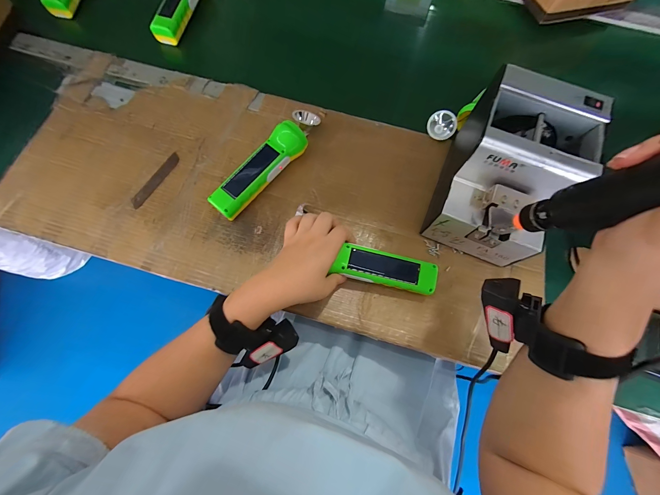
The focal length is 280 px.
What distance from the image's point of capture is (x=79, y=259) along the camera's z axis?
3.459 ft

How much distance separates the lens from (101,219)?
400mm

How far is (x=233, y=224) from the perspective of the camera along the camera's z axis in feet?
1.330

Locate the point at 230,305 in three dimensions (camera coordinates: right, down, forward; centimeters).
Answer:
(-10.5, 6.1, 29.5)

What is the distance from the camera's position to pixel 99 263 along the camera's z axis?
111.8cm

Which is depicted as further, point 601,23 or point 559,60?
point 559,60

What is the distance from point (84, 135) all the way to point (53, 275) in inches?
35.40

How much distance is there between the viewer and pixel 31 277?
0.993 m

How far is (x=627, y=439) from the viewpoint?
3.105ft

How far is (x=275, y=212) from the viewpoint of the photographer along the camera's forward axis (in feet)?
1.353

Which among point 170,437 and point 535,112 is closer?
point 170,437

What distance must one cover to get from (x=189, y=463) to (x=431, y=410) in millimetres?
354

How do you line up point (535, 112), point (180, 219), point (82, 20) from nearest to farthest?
point (535, 112)
point (180, 219)
point (82, 20)

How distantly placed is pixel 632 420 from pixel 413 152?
46.63 inches

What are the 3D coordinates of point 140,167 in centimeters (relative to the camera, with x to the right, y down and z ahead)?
(-29.0, -12.3, 42.8)

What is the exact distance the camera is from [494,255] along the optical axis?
1.221ft

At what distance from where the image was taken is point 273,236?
1.324ft

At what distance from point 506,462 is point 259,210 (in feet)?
1.315

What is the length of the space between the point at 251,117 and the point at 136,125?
0.185 m

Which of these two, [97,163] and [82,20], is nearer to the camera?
[97,163]

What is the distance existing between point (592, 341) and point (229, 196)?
39.6 centimetres

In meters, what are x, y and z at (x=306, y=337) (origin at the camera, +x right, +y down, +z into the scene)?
(-0.035, 0.138, 0.428)

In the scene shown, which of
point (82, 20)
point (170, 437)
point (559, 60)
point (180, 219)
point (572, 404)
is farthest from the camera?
point (559, 60)
